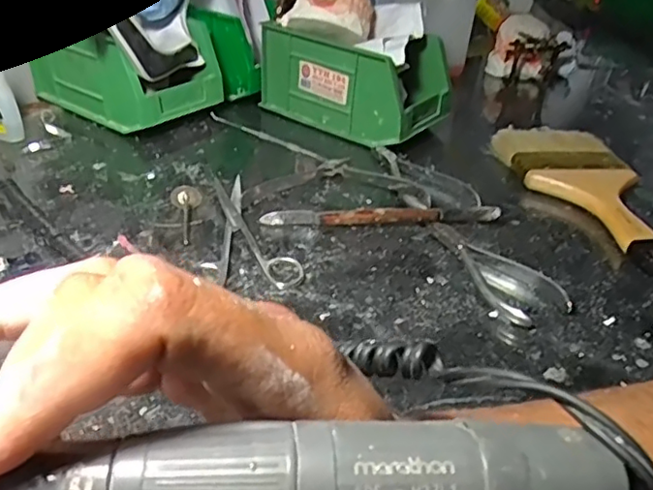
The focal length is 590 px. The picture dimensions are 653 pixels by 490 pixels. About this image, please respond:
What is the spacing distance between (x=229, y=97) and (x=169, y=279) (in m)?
0.528

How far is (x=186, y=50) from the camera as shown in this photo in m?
0.537

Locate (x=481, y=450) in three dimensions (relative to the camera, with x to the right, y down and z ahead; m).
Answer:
(0.033, 0.044, 0.126)

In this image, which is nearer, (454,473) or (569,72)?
(454,473)

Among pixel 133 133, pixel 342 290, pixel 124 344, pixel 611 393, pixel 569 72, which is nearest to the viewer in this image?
pixel 124 344

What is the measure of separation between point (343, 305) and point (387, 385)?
67 millimetres

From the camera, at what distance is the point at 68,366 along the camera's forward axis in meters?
0.109

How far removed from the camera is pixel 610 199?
461mm

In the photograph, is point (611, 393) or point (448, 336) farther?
point (448, 336)

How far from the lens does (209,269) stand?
1.222 feet

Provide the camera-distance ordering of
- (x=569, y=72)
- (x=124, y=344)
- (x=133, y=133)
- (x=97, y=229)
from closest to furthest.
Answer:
(x=124, y=344), (x=97, y=229), (x=133, y=133), (x=569, y=72)

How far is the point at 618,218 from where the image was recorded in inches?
17.54

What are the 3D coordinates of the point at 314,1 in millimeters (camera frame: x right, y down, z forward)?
(-11, -220, 531)

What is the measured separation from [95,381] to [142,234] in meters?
0.306

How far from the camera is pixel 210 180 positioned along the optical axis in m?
0.468

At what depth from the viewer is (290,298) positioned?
360 millimetres

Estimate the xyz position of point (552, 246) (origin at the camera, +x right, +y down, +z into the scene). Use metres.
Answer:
(0.165, 0.001, 0.428)

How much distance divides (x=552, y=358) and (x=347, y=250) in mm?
148

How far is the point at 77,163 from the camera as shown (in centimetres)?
48.6

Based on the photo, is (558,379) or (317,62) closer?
(558,379)

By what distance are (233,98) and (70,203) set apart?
237mm

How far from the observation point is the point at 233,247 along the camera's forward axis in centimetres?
39.8

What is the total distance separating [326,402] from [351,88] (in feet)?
1.449
